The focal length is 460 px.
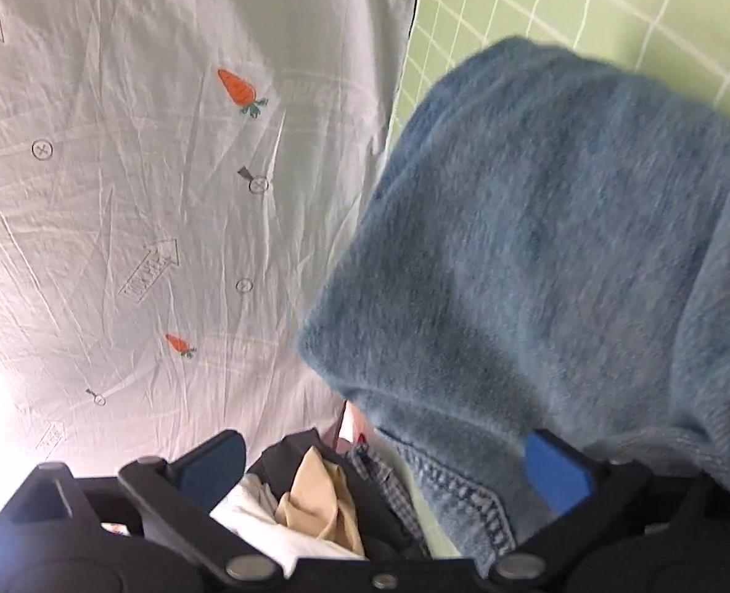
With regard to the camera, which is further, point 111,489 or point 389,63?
point 389,63

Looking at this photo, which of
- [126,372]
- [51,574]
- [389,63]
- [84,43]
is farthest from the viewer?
[126,372]

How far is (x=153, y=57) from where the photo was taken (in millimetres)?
377

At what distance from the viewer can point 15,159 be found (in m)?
0.40

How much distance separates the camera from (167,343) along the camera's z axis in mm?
750

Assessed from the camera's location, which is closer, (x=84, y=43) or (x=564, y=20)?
(x=564, y=20)

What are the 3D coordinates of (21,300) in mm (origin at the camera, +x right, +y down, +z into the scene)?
(-532, -3, 565)

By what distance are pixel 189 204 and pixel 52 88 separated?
0.24 m

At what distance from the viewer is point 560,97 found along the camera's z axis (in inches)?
5.01

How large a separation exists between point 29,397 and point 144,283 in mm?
445

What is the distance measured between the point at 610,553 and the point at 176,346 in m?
0.81

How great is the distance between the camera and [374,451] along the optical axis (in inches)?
24.69

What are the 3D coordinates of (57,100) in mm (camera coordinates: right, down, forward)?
(-322, -208, 368)

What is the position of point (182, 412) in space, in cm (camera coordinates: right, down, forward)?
(-36.7, 22.6, 84.5)

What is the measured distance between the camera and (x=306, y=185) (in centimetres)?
58.2

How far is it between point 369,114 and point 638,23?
36.7 centimetres

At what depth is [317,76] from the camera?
1.486ft

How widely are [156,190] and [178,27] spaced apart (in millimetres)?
213

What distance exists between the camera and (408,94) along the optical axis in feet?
1.45

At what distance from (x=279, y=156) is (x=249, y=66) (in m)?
0.13

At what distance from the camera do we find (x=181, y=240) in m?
0.59

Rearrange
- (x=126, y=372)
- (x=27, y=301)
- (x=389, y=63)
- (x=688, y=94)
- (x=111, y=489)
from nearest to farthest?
(x=111, y=489)
(x=688, y=94)
(x=389, y=63)
(x=27, y=301)
(x=126, y=372)
